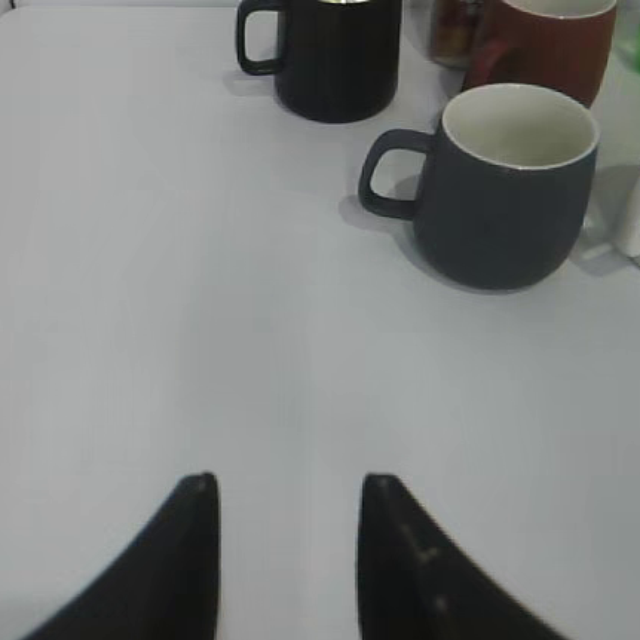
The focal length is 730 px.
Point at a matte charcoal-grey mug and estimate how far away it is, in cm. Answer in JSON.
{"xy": [499, 207], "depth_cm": 36.1}
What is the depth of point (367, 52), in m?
0.486
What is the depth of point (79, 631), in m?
0.074
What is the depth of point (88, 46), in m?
0.598
